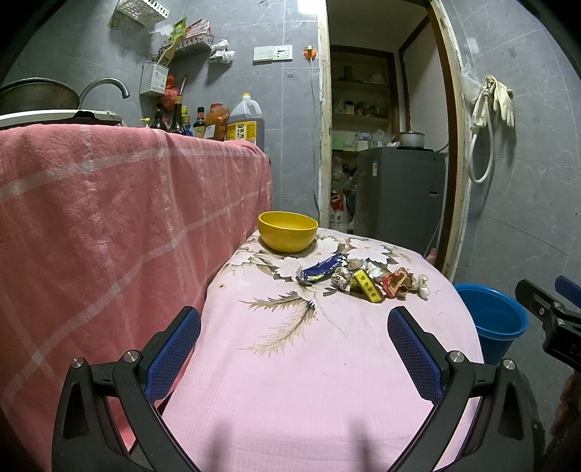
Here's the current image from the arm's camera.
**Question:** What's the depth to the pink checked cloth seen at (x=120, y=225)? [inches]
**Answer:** Approximately 5.9 in

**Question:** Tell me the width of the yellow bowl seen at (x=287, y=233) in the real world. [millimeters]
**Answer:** Approximately 120 mm

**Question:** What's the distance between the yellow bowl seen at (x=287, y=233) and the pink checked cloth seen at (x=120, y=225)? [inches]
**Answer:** Approximately 13.0 in

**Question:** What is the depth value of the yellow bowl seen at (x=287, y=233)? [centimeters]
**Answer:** Approximately 44.9 cm

